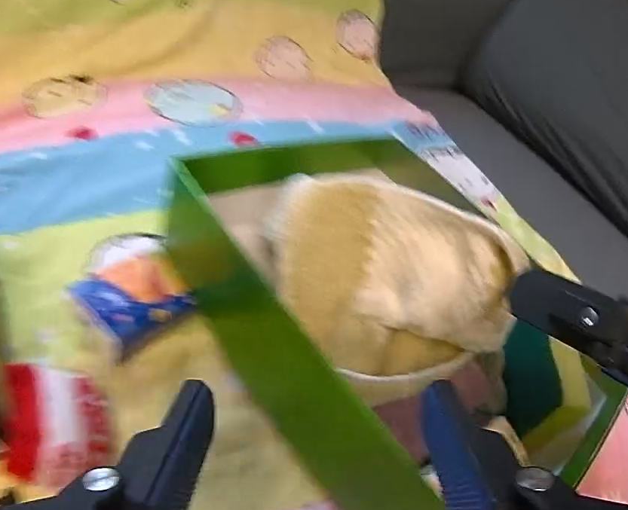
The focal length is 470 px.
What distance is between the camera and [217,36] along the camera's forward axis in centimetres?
54.1

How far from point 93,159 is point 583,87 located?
0.706 m

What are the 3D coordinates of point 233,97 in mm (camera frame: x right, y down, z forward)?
(-92, -181, 506)

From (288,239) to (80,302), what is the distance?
12.6 cm

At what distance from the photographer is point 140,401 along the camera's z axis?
9.42 inches

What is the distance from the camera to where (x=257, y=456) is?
231 millimetres

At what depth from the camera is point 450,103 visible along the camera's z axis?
2.428 ft

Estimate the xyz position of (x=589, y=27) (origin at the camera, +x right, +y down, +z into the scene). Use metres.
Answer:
(0.476, -0.400, 0.634)

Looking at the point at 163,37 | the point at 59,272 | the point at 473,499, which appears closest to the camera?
the point at 473,499

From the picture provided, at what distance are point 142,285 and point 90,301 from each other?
0.035 meters

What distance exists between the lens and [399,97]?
64.1cm

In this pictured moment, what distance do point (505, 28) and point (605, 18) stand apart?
0.634 feet

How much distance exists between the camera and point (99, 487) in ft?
0.229

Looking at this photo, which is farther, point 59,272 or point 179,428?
point 59,272

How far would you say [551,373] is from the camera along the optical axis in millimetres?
240

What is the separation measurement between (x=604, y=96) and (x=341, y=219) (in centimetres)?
62.4

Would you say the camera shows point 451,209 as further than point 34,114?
No

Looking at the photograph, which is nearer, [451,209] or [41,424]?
[41,424]

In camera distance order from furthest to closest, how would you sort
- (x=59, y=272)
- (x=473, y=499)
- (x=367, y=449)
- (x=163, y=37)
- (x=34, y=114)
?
(x=163, y=37) > (x=34, y=114) > (x=59, y=272) > (x=367, y=449) > (x=473, y=499)

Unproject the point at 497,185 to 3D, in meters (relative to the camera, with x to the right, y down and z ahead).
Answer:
(0.231, -0.089, 0.553)

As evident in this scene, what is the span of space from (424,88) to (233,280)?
2.152 ft

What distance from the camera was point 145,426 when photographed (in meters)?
0.230

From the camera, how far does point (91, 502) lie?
0.216 ft
